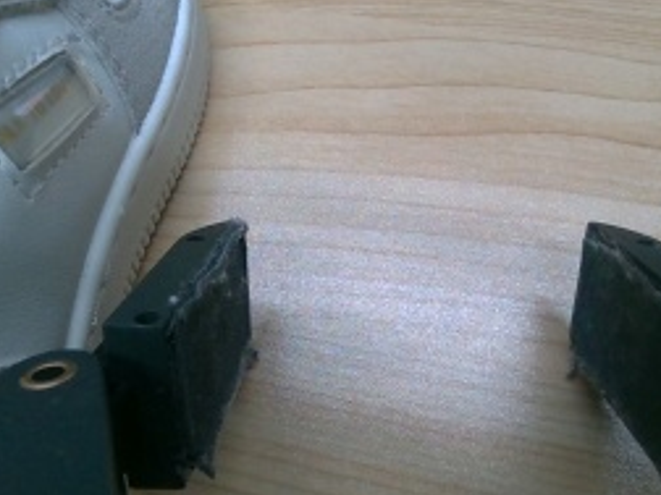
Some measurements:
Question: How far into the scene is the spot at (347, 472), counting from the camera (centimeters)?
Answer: 10 cm.

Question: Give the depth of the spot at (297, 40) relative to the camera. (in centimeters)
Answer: Estimated at 14 cm.

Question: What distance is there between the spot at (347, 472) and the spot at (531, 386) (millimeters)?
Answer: It comes to 36 mm.

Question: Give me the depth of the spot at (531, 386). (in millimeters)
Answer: Close to 100 mm.

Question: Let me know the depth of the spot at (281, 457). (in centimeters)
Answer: The spot at (281, 457) sits about 10 cm away.

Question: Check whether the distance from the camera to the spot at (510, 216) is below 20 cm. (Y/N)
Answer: Y

